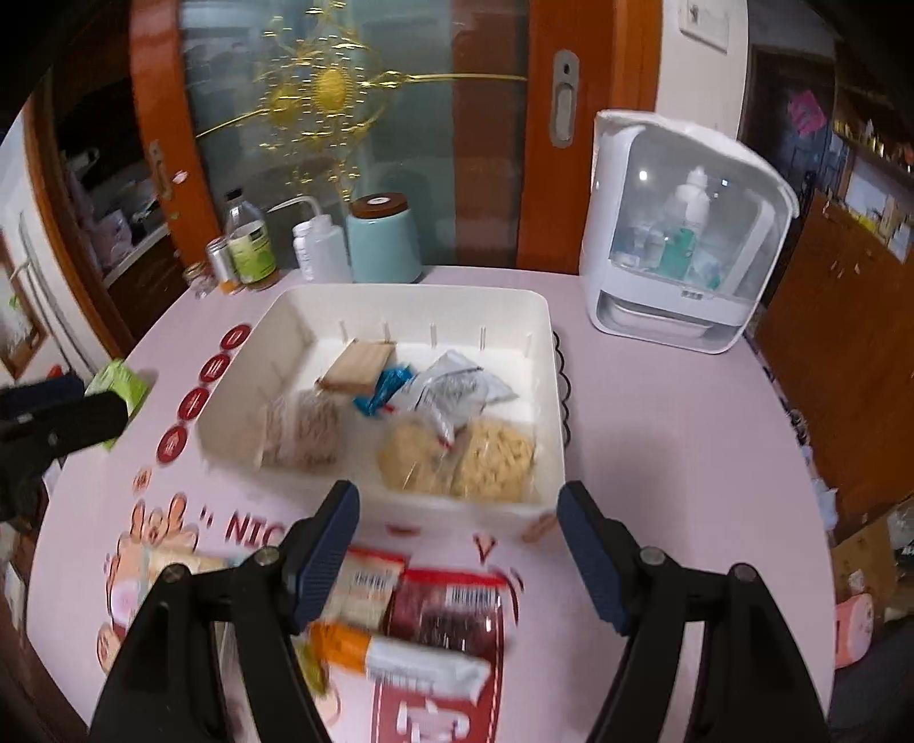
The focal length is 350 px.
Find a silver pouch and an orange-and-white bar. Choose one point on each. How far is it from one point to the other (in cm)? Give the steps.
Silver pouch: pixel (452, 392), depth: about 33.4 cm
Orange-and-white bar: pixel (400, 658), depth: about 18.5 cm
Gap in the image plane: about 18.3 cm
Depth gap = 33.4 - 18.5 = 14.9 cm
Total distance = sqrt(gap in the image plane^2 + depth gap^2) = sqrt(18.3^2 + 14.9^2) = 23.6 cm
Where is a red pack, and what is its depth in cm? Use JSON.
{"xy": [452, 609], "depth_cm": 23.9}
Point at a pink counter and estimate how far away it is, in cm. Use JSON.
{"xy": [674, 458], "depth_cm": 32.2}
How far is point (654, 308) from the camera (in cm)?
38.2
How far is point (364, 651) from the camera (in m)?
0.186
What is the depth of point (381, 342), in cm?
43.2
